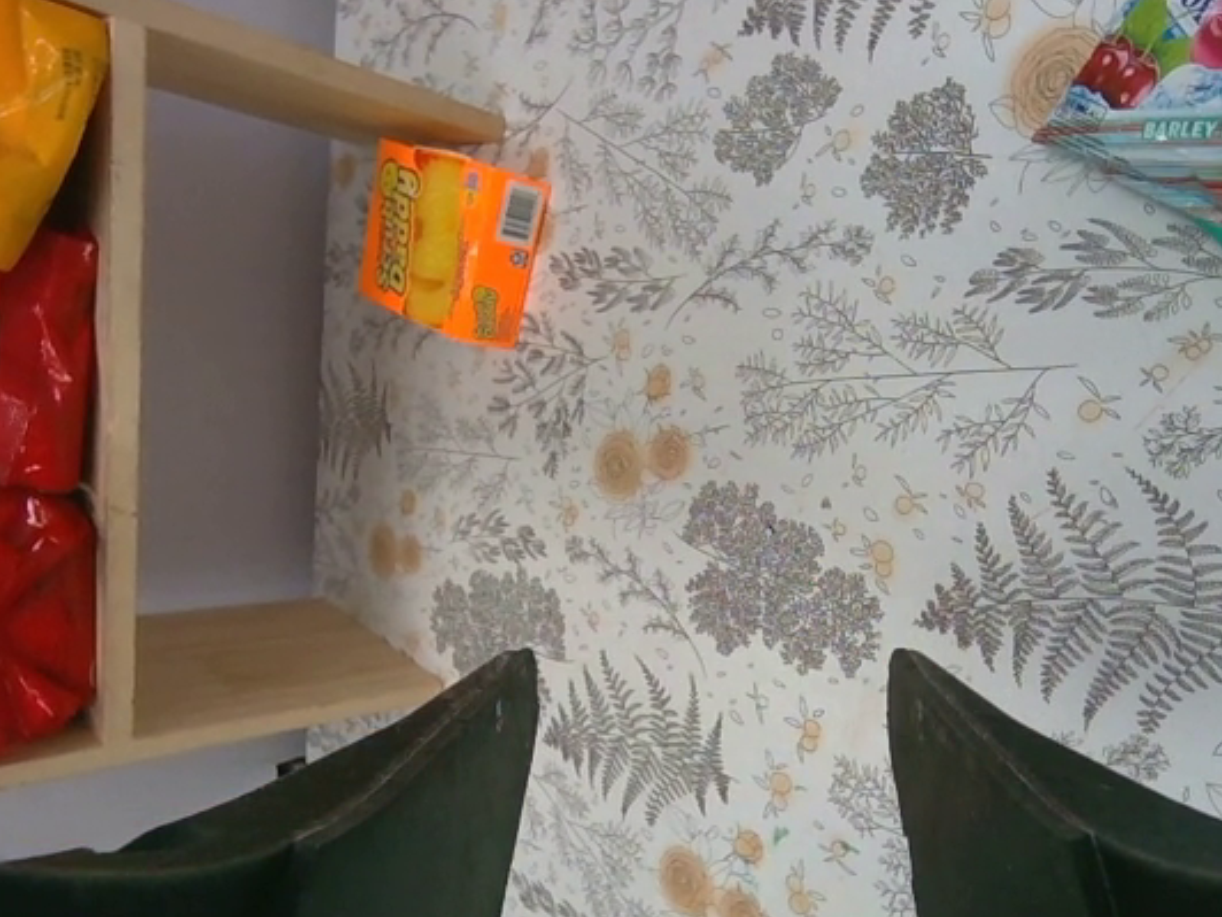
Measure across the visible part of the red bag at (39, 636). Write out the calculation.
True size ≈ 12.9 cm
Edges: (39, 495), (39, 736)
Size in the image = 736 - 495 = 241 px
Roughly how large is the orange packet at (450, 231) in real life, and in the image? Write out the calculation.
True size ≈ 10.3 cm
Edges: (429, 326), (468, 158)
Size in the image = √((468 - 429)² + (326 - 158)²) = 172 px
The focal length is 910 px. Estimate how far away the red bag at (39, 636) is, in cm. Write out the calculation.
Depth = focal length · true size / size in the image = 910 · 12.9 / 241 = 48.7 cm
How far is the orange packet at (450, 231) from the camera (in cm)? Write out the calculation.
Depth = focal length · true size / size in the image = 910 · 10.3 / 172 = 54.5 cm
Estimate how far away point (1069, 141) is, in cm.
32.2
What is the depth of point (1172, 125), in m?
0.292
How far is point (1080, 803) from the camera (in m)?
0.084
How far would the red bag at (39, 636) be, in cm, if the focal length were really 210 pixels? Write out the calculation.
Depth = focal length · true size / size in the image = 210 · 12.9 / 241 = 11.2 cm
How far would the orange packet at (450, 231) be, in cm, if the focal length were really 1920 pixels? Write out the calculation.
Depth = focal length · true size / size in the image = 1920 · 10.3 / 172 = 115.0 cm
